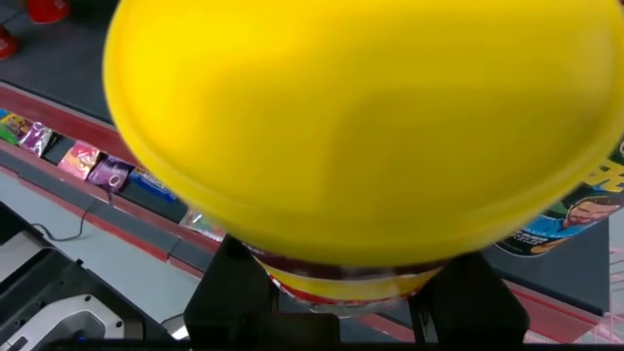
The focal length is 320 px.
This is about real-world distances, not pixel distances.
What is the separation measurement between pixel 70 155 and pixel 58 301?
62.9 cm

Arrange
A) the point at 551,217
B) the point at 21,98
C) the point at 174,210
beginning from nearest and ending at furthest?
the point at 551,217, the point at 21,98, the point at 174,210

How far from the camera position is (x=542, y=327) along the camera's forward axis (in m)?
0.278

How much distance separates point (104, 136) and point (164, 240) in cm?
88.3

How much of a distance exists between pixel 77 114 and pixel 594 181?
1.695 feet

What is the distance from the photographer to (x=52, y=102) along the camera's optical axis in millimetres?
430

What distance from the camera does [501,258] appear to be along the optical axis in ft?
0.907

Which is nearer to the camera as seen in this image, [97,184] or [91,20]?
[91,20]

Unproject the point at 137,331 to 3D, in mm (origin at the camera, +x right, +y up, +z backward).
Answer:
(-212, -192, -405)

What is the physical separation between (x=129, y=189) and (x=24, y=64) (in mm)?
408

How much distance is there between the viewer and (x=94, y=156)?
898mm

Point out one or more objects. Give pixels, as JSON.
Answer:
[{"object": "yellow-lidded can", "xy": [361, 127]}]

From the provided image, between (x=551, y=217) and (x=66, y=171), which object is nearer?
(x=551, y=217)

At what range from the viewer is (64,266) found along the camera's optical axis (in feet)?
1.507

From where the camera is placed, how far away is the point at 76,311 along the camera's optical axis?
40.9 cm

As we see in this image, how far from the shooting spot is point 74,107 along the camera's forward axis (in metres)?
0.425

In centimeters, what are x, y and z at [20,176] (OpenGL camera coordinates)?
(-120.9, 0.4, -137.5)

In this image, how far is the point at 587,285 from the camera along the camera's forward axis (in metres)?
0.260
